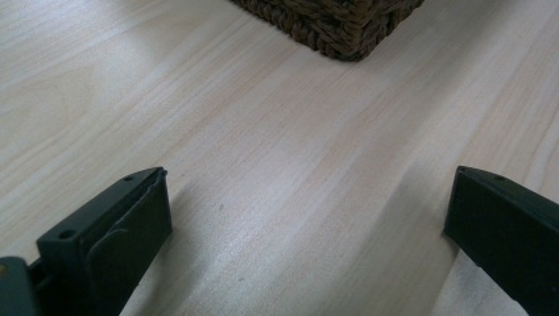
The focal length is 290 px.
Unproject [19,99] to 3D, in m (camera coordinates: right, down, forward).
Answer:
(-0.151, -0.034, 0.165)

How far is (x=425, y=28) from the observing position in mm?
180

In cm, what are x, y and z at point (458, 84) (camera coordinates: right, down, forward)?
(10.0, -4.1, 15.9)

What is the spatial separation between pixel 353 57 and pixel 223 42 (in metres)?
0.081

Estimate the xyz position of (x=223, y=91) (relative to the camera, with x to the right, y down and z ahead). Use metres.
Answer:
(-0.032, -0.038, 0.162)

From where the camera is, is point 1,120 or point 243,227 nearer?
point 243,227

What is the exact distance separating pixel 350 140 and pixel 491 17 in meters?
0.135

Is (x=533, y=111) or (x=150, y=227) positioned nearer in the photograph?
(x=150, y=227)

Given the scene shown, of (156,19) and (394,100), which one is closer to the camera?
(394,100)

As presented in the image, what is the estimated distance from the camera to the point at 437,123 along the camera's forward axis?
14.8 cm

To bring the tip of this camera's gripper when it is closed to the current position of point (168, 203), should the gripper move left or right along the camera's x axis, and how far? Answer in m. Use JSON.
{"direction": "left", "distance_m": 0.047}

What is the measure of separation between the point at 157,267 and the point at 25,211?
0.244 feet

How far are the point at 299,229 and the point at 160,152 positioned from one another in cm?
8.0

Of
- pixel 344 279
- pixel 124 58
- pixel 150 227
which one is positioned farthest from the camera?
pixel 124 58

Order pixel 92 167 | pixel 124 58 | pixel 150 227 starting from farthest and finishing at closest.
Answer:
pixel 124 58
pixel 92 167
pixel 150 227

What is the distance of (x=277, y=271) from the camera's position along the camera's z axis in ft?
0.386

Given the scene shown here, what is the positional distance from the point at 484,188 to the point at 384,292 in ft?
0.191

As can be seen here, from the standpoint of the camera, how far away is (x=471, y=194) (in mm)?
83

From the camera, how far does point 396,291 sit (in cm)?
11.3

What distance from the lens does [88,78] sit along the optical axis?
171mm

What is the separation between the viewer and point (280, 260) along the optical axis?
0.392ft

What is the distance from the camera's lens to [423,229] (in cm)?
12.3

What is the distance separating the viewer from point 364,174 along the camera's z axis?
5.35 inches

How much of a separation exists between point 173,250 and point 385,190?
0.323 ft

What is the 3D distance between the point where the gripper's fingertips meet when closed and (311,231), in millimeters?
27

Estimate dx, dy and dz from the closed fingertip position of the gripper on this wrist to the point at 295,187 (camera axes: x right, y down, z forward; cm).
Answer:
(-0.2, 0.6, 2.0)

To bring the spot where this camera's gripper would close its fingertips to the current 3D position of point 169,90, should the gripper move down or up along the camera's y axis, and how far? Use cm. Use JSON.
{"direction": "up", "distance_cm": 4.7}
